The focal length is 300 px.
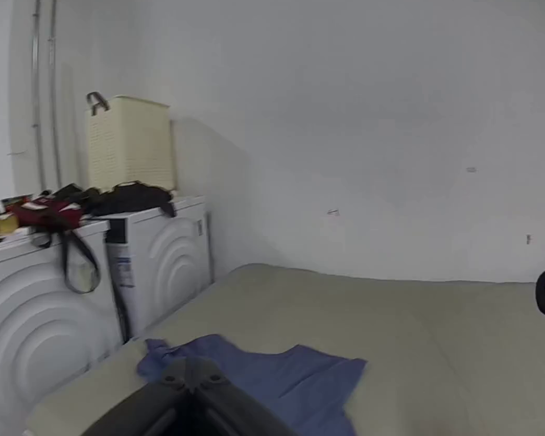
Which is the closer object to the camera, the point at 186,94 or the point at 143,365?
the point at 143,365

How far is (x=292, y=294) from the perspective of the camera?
107.2 cm

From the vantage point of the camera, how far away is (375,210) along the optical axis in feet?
4.259

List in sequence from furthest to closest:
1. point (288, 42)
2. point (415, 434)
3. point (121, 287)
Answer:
point (288, 42), point (121, 287), point (415, 434)

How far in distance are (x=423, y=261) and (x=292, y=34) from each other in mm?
1194

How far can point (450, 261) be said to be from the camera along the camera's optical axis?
3.999 ft

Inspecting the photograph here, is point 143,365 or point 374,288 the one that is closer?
point 143,365

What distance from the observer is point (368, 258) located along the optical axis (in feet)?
4.373

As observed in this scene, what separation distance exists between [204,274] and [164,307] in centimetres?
35.1

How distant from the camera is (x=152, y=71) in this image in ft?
4.901

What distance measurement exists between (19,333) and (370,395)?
2.671 ft

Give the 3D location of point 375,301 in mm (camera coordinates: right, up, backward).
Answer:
(375, -285, -1005)

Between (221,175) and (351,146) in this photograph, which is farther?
(221,175)

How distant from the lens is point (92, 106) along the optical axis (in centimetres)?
112.2

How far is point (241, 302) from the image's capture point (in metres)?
0.991

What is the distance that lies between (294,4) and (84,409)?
173.6 centimetres

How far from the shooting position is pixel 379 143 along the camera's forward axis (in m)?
1.251

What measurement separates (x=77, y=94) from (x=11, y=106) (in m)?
0.491

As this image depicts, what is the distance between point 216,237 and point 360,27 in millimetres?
1271

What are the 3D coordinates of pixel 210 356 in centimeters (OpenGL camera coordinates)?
(-13.6, -33.2, -64.7)

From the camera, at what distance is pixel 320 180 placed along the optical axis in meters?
1.351

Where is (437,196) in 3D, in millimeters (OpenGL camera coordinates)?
(735, 101, -1208)

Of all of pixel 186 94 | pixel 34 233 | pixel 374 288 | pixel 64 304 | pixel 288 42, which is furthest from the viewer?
pixel 186 94
